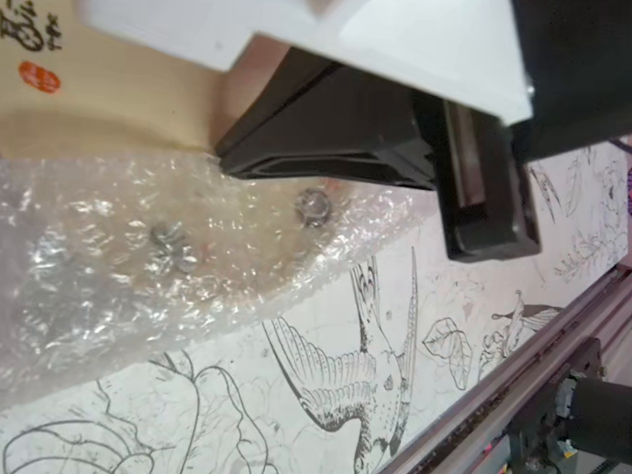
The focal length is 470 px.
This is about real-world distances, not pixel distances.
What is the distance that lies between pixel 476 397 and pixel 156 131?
276 mm

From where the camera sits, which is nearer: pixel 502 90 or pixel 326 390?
pixel 502 90

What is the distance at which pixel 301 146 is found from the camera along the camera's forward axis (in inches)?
5.95

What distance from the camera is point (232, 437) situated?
0.640 ft

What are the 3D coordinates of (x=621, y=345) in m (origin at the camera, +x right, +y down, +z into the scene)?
(0.366, 0.122, 0.538)

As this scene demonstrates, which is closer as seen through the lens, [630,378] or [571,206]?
[571,206]

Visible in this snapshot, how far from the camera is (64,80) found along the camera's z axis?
0.15 meters

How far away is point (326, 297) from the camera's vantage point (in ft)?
0.76

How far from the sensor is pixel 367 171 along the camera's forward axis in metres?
0.16

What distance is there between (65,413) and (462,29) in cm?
15.7

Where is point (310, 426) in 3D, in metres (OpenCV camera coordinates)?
(-0.002, 0.088, 0.224)

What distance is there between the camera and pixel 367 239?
24.7 centimetres

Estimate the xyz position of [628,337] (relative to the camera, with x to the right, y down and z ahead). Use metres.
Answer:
(0.384, 0.116, 0.554)

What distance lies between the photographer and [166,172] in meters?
0.17

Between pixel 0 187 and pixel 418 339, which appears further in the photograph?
pixel 418 339

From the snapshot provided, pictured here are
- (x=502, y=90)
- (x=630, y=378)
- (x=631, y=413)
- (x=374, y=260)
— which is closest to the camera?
(x=502, y=90)

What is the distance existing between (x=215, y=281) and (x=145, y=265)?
0.093ft

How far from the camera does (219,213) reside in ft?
0.62

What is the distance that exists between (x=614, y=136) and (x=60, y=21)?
0.532 ft

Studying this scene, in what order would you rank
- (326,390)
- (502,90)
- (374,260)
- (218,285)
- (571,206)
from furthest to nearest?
1. (571,206)
2. (374,260)
3. (326,390)
4. (218,285)
5. (502,90)

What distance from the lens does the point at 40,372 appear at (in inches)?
5.87

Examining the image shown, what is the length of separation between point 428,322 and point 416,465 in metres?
0.09

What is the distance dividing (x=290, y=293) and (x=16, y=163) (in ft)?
0.37
